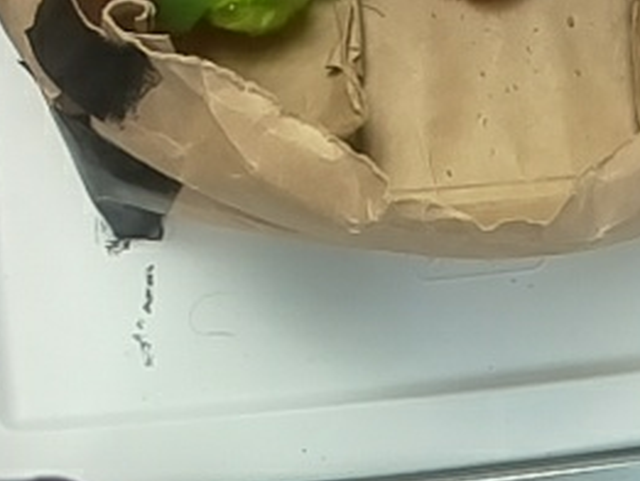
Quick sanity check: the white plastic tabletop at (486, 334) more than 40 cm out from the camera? No
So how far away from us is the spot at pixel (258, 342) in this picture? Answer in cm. Somewhere near 30.0 cm.
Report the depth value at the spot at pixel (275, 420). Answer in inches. It's about 11.7 in away.
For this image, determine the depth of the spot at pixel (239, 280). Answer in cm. Looks like 30.3 cm.
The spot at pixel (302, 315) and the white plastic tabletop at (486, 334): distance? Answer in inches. approx 2.7 in
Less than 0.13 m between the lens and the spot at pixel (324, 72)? No
